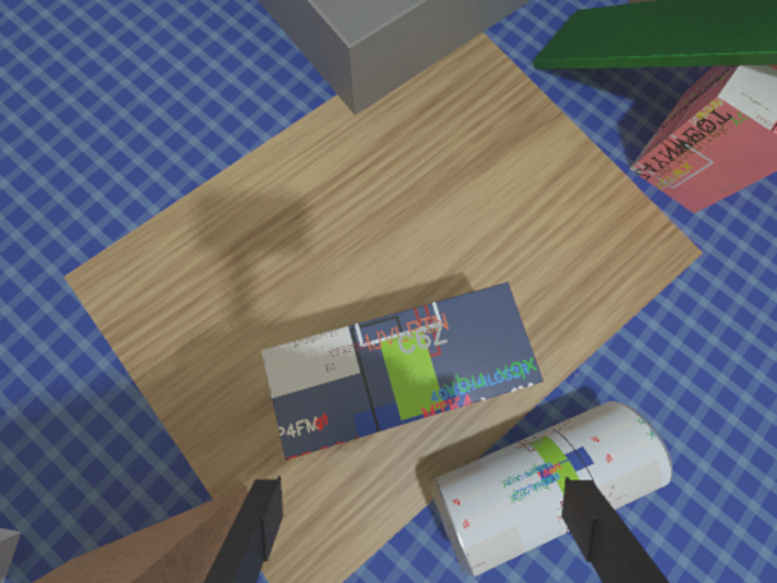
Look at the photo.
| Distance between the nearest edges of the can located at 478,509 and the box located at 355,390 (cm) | 3.4 |
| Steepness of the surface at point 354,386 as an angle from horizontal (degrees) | 0 |
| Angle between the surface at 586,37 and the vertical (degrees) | 53 |
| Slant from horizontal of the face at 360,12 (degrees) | 0 |
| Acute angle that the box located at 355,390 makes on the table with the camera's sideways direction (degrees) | 16 |
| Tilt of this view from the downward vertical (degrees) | 12 |
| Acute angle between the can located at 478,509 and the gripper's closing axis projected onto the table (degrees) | 22 |
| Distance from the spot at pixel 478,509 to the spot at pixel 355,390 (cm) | 9.3 |
